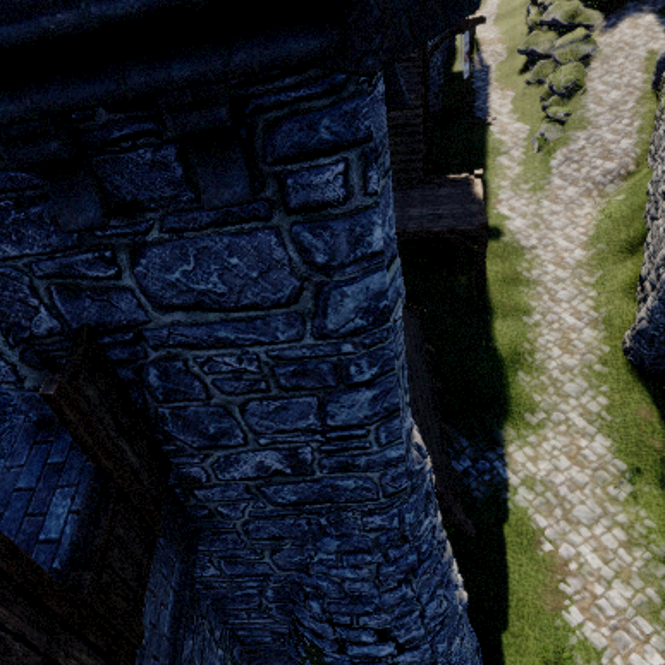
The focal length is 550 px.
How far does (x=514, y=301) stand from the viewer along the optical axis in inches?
801

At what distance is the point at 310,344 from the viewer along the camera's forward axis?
15.1 ft

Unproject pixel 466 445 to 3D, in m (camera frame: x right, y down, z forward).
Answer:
(3.73, 3.21, 16.89)

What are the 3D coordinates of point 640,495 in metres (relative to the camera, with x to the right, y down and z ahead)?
(7.64, 4.05, 15.50)

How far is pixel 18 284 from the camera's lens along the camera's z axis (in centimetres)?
398

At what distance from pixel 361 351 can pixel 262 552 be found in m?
4.01

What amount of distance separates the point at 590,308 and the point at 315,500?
16.0m

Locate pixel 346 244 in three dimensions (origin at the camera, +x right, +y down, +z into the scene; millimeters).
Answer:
(76, -627, 3885)

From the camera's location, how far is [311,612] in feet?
27.3

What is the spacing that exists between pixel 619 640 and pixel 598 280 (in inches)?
443

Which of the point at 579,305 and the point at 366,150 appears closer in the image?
the point at 366,150

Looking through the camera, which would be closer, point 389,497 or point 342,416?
point 342,416

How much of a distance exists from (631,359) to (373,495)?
1401 centimetres

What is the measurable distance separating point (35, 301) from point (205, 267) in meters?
1.46

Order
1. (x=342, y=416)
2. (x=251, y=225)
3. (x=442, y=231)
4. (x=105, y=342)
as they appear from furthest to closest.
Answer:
(x=442, y=231) → (x=342, y=416) → (x=105, y=342) → (x=251, y=225)

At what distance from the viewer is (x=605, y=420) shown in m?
17.0

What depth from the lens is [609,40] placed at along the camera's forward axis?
1139 inches

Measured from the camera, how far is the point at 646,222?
19870mm

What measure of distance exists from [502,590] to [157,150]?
14102mm

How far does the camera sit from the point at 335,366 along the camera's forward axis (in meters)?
4.80

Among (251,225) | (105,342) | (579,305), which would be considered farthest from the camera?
(579,305)

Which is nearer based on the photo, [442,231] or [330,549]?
[330,549]

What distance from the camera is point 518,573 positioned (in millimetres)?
14513
